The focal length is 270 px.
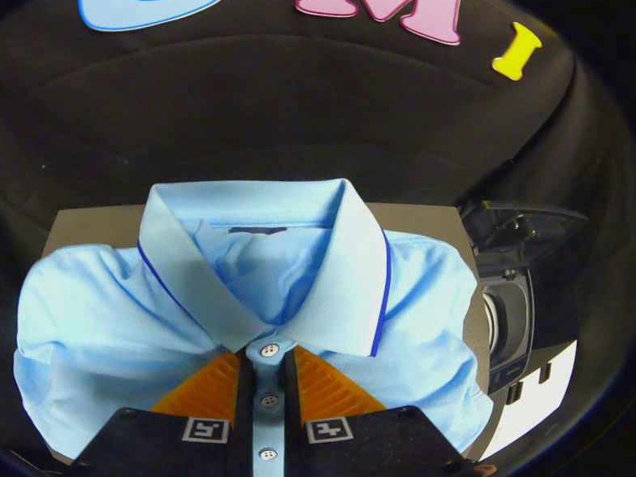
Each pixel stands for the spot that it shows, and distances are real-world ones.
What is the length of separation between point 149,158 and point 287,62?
0.42 m

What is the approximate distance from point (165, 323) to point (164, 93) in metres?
0.53

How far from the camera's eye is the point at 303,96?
19.84 inches

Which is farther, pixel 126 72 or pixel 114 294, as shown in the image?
pixel 126 72

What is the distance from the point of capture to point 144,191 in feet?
2.10

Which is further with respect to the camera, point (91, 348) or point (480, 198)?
point (480, 198)

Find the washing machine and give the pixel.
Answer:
(509,325)

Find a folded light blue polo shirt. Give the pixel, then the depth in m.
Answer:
(111,333), 0.098 m

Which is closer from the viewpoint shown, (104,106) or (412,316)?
(412,316)

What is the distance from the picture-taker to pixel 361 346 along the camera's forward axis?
0.380 feet

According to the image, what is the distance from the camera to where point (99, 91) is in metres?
0.31

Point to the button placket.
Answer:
(269, 402)

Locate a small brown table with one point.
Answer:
[91,227]

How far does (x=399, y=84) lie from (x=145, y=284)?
0.66m

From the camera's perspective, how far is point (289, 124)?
57.3 centimetres

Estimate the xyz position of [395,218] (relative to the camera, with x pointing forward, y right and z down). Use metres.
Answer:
(0.193, 0.058, -0.017)

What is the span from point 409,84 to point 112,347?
2.354ft

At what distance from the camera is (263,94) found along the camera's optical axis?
18.73 inches

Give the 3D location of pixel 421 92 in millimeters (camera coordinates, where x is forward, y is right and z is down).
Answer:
(530, 278, -410)

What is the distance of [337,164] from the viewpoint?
0.74m

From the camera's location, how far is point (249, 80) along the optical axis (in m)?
0.43
